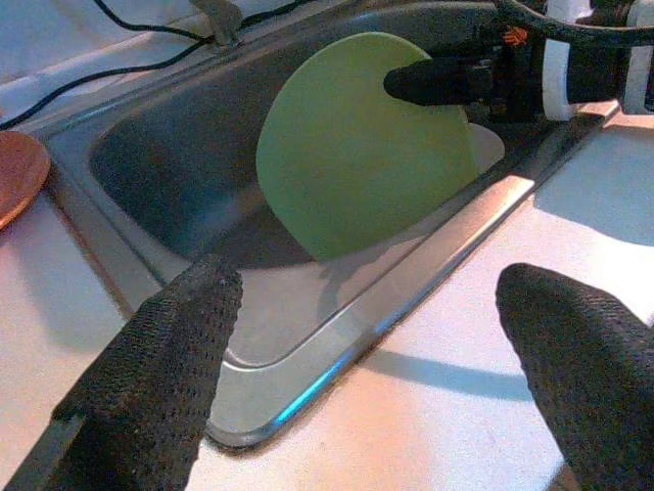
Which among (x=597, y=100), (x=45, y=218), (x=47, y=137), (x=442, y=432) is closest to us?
(x=442, y=432)

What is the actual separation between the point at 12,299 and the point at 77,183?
12.7cm

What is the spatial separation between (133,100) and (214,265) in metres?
0.42

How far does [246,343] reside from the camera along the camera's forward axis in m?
0.18

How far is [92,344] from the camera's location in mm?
193

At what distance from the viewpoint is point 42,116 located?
0.43 meters

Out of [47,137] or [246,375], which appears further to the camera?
[47,137]

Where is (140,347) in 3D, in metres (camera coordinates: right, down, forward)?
(-0.030, 0.015, 0.065)

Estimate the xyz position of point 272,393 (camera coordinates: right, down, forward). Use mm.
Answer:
(-23, 56, 163)

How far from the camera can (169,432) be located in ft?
0.22

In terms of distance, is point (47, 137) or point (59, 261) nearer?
point (59, 261)

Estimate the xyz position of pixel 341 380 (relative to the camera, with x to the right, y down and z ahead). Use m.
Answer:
(0.004, 0.052, 0.168)

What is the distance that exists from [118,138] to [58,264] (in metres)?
0.20

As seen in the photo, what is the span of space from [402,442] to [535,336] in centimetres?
8.0

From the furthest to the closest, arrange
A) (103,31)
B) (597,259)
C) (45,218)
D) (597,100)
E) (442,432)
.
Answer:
(103,31), (45,218), (597,100), (597,259), (442,432)

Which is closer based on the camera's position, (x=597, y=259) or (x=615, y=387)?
(x=615, y=387)

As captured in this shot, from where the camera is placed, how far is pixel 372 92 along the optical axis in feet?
0.99

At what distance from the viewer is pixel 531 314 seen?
8.8 cm

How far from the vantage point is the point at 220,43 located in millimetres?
499

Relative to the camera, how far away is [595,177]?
0.23 m

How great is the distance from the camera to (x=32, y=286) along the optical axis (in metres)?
0.23

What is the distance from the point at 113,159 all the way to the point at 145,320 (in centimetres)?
37.8

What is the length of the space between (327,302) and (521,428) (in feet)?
0.30
